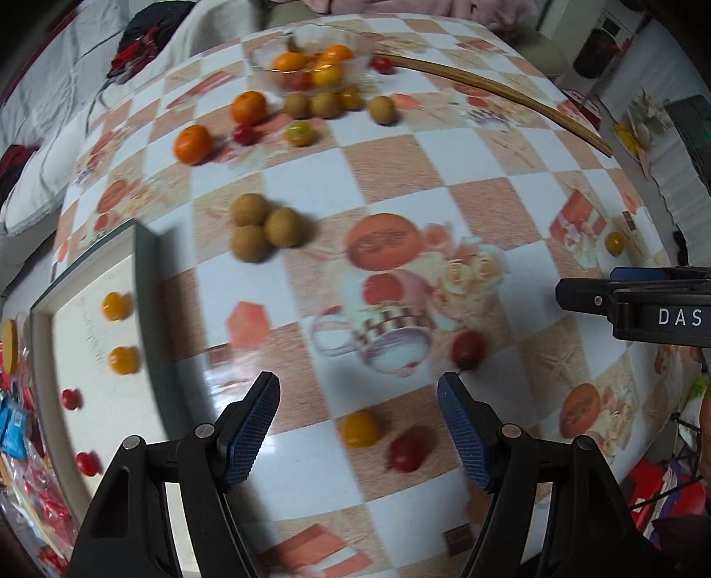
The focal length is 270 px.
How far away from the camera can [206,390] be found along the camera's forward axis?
6.22 inches

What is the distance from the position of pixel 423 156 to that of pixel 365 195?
0.066 metres

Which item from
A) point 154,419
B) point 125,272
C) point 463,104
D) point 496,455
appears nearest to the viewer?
point 496,455

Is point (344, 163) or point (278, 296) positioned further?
point (344, 163)

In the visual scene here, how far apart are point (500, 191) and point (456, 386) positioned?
178mm

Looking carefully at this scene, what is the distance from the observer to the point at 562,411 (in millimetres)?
155

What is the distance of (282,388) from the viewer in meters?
0.160

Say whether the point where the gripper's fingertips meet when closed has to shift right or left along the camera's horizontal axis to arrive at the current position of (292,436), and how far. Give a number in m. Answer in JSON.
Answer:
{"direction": "left", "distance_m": 0.040}

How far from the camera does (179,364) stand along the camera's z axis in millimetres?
161

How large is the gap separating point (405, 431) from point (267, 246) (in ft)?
0.482

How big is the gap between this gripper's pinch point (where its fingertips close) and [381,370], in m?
0.037

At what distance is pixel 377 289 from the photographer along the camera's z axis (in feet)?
0.572

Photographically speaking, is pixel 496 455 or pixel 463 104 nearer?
pixel 496 455

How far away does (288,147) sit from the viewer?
20.2 cm

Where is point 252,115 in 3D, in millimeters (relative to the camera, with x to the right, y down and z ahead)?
(-96, -172, 195)

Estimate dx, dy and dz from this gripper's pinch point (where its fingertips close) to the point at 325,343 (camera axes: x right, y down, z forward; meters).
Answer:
(-0.020, -0.010, 0.036)

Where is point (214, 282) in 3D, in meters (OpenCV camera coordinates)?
(-0.101, -0.015, 0.175)

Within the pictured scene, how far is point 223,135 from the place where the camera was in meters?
0.208

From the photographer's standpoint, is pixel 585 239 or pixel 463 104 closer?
pixel 585 239

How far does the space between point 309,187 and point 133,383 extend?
0.205 m

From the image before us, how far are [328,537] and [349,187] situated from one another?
252 millimetres

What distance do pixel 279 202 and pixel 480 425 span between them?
0.188 meters

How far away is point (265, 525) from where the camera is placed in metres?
0.136

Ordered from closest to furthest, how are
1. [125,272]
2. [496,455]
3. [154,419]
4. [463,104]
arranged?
[496,455]
[154,419]
[125,272]
[463,104]

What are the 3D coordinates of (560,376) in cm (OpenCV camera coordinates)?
(15.4, 5.6, 16.1)

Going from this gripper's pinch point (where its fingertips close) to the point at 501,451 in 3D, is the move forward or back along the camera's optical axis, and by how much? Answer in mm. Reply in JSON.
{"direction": "back", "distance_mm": 64}

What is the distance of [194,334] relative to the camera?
166 millimetres
